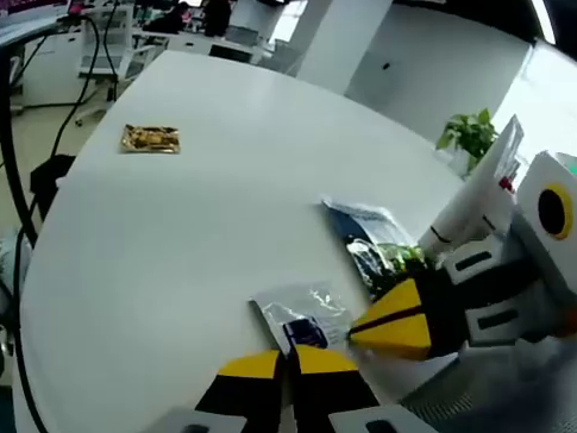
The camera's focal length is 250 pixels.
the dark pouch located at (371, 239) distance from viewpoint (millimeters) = 228
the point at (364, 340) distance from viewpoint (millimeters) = 125
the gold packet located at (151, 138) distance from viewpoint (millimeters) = 226
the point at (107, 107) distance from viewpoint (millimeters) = 1495
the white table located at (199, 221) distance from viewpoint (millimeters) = 171
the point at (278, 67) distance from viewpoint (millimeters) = 1908
